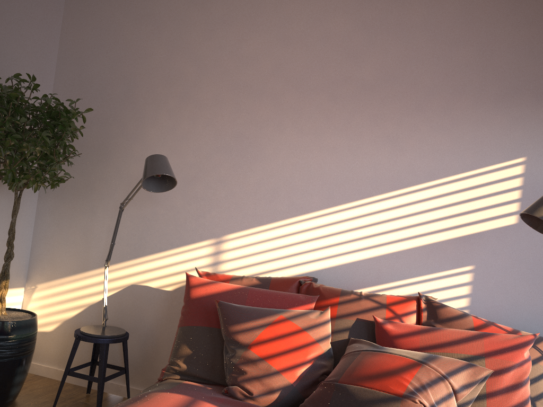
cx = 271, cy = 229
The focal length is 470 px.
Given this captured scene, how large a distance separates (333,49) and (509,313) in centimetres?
190

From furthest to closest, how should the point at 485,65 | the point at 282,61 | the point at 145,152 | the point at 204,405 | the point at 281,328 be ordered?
the point at 145,152, the point at 282,61, the point at 485,65, the point at 281,328, the point at 204,405

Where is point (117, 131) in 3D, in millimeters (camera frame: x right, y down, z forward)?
(-1106, -704, 3384)

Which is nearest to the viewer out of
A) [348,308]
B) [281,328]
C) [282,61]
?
[281,328]

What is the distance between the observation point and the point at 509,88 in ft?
8.79

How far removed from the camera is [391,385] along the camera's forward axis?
5.93ft

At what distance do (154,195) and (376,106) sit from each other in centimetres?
160

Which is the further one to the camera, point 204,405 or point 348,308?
point 348,308

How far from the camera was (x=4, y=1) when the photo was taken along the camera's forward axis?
3.07 meters

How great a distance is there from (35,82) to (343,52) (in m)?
2.21

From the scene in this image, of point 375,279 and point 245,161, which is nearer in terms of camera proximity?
point 375,279

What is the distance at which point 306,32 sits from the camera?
3.03 metres

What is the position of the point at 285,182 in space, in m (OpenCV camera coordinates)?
(0.09, -0.30, 3.02)

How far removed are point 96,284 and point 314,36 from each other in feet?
7.44

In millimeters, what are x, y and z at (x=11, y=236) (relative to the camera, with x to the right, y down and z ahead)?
(-1600, 42, 2894)

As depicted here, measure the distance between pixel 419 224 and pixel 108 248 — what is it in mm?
2128

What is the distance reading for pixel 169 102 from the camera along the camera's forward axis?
3280 millimetres

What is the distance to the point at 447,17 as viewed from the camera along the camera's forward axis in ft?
9.16

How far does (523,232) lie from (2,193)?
3331 mm

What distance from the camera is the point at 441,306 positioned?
251 centimetres

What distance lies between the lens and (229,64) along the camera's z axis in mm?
3169

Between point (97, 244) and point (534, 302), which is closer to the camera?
point (534, 302)

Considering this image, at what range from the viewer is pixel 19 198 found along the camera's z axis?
291cm
